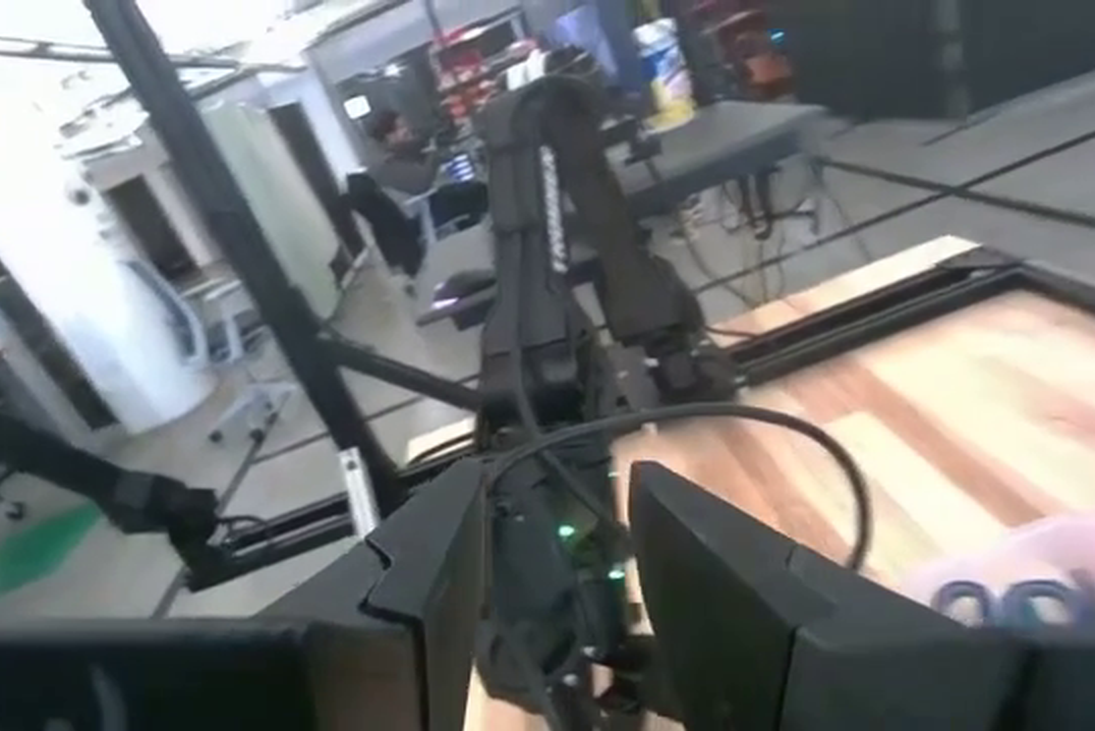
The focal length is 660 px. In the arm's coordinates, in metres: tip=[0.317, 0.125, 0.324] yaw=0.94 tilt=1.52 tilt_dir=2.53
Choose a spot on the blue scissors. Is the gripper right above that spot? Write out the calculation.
Blue scissors: pixel (1012, 609)
Where the gripper would land: below the picture
Error right in the picture ≈ 0.198 m
Error up in the picture ≈ 0.204 m
Picture right, in the arm's axes = (cos(yaw), sin(yaw)) = (cos(0.94), sin(0.94)) = (0.590, 0.808)
Picture up, in the arm's axes = (-sin(yaw), cos(yaw)) = (-0.808, 0.590)
Move = error right · picture right + error up · picture up = 0.198 · (0.590, 0.808) + 0.204 · (-0.808, 0.590) = (-0.048, 0.280) m
New position = tip + move = (0.317, 0.125) + (-0.048, 0.280) = (0.269, 0.405) m
Distance to move = √((-0.048)² + 0.280²) = 0.284 m
Lined up (within 0.02 m)? 0.284 ≥ 0.02, so no
